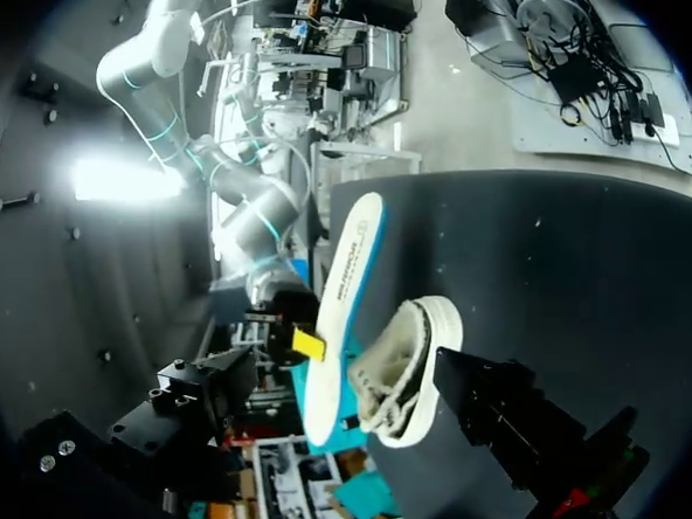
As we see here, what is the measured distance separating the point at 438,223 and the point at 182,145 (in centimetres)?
62.3

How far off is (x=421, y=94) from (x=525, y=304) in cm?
167.3

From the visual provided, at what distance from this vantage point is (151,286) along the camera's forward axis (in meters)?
3.023

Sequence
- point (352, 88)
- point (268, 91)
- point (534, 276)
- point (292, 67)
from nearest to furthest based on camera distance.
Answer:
point (534, 276), point (292, 67), point (352, 88), point (268, 91)

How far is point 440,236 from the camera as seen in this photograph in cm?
27.4

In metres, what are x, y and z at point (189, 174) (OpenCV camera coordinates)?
(-0.421, -0.233, 0.544)

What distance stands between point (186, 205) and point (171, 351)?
114.83 inches

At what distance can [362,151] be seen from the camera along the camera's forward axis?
4.456 feet

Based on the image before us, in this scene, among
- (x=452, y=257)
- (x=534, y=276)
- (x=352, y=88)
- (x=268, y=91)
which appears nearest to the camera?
(x=534, y=276)

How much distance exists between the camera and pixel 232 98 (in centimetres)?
104.8

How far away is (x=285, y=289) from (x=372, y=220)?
0.185 metres

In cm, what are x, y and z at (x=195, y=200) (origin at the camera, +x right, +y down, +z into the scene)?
(-315.1, -126.6, 441.0)

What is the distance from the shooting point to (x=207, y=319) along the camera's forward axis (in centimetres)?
441.0

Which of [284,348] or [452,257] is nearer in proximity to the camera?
[452,257]

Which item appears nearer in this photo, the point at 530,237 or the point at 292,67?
the point at 530,237

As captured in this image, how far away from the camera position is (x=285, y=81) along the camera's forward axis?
9.089 ft

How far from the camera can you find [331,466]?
170.7 cm

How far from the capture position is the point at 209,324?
14.279ft

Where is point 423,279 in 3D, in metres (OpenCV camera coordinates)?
(0.101, 0.026, 0.310)

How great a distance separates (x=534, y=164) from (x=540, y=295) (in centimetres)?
89.5

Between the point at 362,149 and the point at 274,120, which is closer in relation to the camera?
the point at 362,149

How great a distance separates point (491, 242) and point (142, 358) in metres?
4.062

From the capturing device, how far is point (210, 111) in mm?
3760
